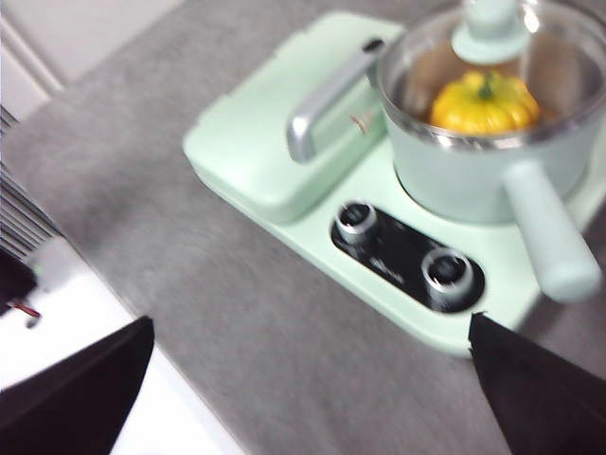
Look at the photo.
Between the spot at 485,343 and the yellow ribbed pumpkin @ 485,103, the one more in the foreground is the spot at 485,343.
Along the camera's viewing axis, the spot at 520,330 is 33.4 centimeters out.
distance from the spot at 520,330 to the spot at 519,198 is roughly 11.7 centimeters
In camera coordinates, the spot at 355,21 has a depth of 48.8 centimeters.
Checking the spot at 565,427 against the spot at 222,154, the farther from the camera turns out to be the spot at 222,154.
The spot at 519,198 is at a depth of 27.7 centimeters.
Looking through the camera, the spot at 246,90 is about 46.8 centimeters away.
